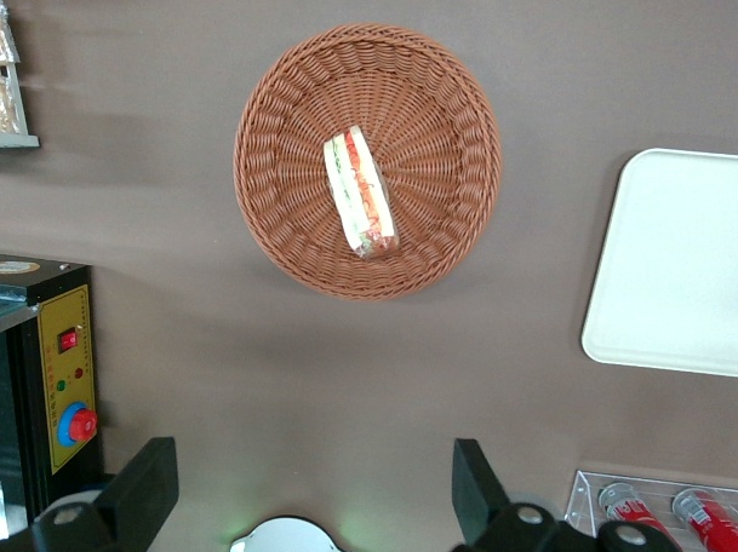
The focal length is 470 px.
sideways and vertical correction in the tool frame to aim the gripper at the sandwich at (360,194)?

right 2.1 centimeters, up 10.2 centimeters

